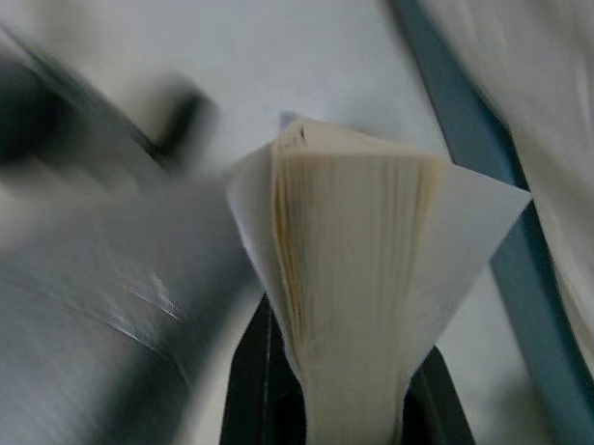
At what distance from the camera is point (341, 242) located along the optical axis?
0.201 feet

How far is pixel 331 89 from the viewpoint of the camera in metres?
0.636

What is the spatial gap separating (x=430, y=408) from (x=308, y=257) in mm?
33

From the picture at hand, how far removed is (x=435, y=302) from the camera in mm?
65

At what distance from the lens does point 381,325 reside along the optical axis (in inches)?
2.45

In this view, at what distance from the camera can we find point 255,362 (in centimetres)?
7.0

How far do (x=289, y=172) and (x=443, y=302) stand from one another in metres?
0.035

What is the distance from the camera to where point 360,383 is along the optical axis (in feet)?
0.206

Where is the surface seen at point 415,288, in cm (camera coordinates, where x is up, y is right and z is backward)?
(-1.1, 1.9, -6.3)

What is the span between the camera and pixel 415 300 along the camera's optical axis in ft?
0.208

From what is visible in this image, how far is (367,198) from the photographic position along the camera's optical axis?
0.198ft

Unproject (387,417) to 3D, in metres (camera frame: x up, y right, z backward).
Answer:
(-0.032, 0.015, -0.064)

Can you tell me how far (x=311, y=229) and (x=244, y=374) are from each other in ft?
0.095

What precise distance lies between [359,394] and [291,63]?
64.3 centimetres

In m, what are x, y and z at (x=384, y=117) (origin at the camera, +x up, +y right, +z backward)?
(0.170, 0.142, -0.627)

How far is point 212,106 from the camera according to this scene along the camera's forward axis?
621 millimetres

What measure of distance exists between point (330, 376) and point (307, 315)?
1.1cm
